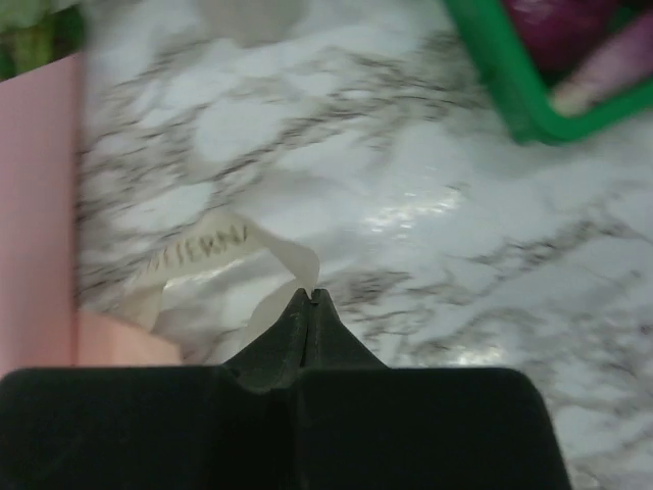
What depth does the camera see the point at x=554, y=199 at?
Roughly 25.9 cm.

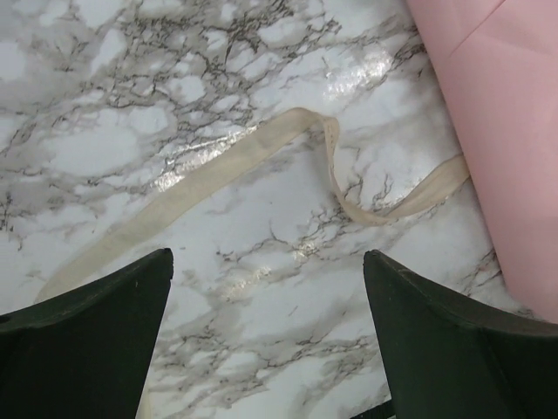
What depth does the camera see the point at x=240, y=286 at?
Roughly 32.0 cm.

